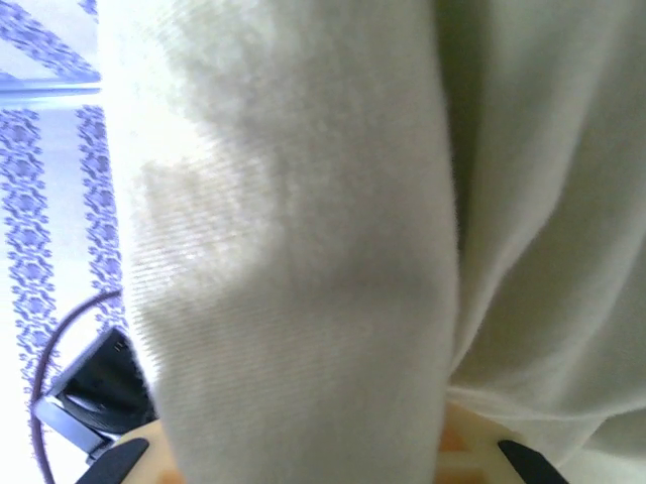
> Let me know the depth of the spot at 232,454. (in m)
0.063
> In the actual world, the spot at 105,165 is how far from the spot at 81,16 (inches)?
10.5
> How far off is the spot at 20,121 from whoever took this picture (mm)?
648
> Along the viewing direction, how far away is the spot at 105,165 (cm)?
68.4
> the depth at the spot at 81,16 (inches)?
18.5
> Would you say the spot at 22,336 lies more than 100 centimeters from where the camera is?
no
